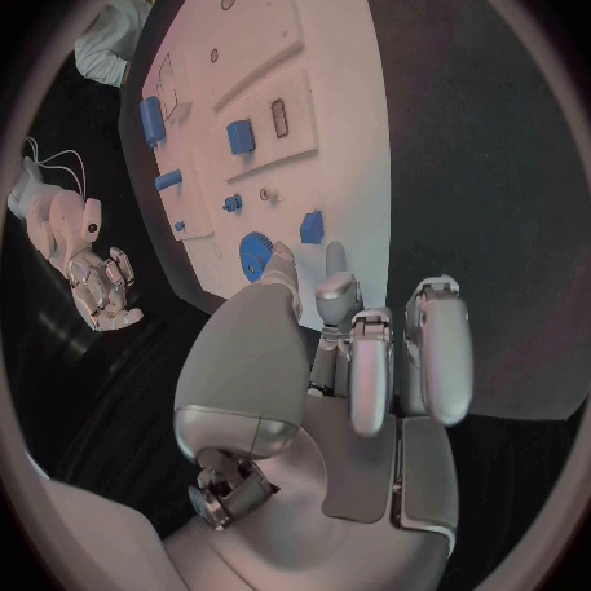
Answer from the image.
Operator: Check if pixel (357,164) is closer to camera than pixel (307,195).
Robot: Yes.
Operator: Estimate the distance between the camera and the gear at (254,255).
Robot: Its depth is about 18.8 centimeters.
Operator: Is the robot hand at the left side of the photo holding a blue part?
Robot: No, it's empty
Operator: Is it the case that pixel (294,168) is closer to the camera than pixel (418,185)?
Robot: No.
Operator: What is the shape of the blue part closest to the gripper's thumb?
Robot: Round with a toothed edge
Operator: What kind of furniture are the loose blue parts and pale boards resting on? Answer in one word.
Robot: Table
